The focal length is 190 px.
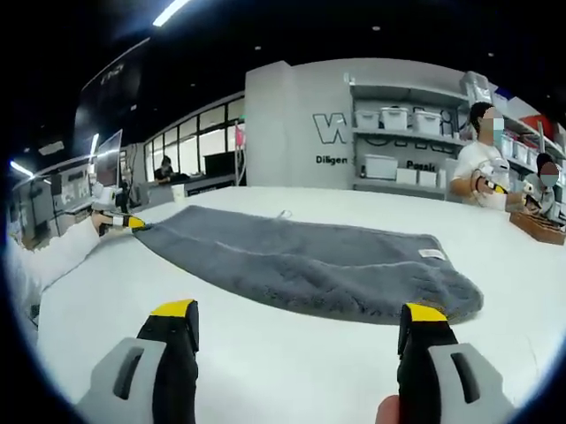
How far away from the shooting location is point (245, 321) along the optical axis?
0.553 feet

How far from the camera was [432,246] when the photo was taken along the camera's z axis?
0.28 m

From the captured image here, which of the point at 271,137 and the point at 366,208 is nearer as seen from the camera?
the point at 366,208

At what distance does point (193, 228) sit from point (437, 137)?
2.16 meters

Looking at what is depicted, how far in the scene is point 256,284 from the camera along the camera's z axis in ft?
0.71

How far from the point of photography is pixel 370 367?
0.11 meters

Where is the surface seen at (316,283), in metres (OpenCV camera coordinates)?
(0.026, 0.074, 0.212)

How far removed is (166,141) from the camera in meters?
4.61

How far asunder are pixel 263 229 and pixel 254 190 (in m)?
0.66

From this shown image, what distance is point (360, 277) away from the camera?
22.0 cm

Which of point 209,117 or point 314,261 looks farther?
point 209,117

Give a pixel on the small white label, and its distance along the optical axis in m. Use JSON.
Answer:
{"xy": [431, 254], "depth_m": 0.257}

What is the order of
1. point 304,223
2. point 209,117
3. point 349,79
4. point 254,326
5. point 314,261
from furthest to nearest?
point 209,117 > point 349,79 > point 304,223 > point 314,261 > point 254,326

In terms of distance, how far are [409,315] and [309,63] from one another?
10.655 feet

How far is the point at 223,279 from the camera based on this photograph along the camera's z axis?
0.747 ft

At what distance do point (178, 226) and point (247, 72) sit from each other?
10.594ft

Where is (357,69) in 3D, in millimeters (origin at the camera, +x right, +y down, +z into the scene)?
(927, -2200, 1939)

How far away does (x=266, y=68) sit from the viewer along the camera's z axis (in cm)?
224.9
